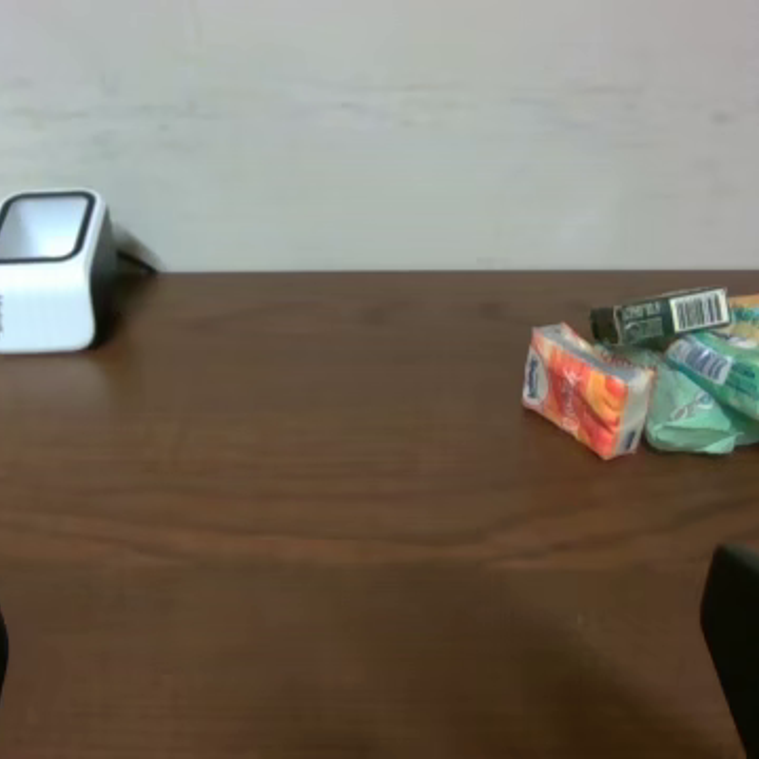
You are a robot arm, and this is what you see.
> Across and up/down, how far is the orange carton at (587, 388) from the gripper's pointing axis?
right by 13.3 centimeters and down by 8.7 centimeters
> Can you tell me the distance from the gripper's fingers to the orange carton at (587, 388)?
30.5 centimeters
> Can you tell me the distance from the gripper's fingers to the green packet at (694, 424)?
33.5 centimeters
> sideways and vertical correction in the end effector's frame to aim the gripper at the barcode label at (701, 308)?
right by 20.5 centimeters and down by 5.4 centimeters
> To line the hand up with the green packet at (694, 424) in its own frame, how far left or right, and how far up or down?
right by 19.2 centimeters and down by 10.5 centimeters
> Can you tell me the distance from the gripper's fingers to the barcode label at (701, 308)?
36.5 centimeters
